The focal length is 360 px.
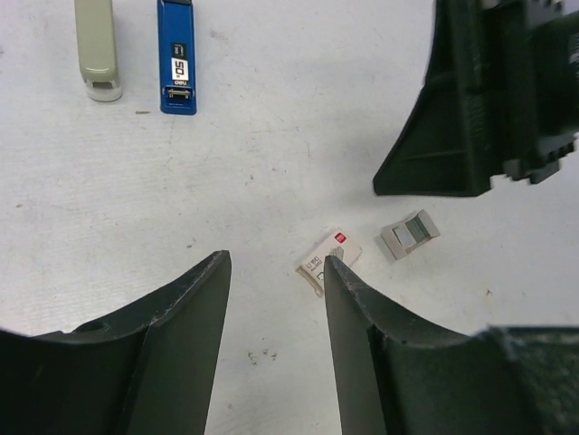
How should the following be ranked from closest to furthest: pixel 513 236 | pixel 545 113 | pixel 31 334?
1. pixel 545 113
2. pixel 31 334
3. pixel 513 236

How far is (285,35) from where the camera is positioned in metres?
0.406

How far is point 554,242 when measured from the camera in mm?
408

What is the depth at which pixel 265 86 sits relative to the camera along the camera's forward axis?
36.9 centimetres

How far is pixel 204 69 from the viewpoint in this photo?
35.4 cm

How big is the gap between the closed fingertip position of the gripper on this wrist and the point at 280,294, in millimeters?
148

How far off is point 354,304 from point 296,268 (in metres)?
0.215

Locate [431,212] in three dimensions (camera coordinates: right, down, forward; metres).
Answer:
(0.150, -0.009, 0.371)

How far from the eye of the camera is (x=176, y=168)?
305 millimetres

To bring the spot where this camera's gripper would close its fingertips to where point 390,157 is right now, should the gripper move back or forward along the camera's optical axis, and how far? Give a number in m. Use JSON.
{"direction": "forward", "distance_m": 0.078}

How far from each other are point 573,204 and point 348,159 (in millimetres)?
311

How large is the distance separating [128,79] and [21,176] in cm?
12.6

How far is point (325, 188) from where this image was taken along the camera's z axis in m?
0.343

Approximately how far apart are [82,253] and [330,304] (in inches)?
8.25

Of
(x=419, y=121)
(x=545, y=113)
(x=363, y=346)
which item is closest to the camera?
(x=363, y=346)

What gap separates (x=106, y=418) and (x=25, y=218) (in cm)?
25.7

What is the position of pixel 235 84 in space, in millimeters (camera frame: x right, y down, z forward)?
(-52, -138, 358)

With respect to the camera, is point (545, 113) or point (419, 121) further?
point (419, 121)

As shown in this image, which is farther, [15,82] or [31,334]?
[15,82]

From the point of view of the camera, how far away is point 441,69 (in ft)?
0.594

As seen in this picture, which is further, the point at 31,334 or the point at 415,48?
the point at 415,48

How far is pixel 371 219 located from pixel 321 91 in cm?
15.5

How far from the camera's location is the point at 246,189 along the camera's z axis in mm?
317

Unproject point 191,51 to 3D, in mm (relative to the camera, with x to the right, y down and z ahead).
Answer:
(-84, -148, 307)

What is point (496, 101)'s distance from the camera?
0.571ft

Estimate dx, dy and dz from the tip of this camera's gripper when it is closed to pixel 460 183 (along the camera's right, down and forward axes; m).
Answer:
(0.099, -0.038, 0.043)

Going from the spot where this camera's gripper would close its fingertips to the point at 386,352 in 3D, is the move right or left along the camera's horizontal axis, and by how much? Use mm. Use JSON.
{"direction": "right", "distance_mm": 21}
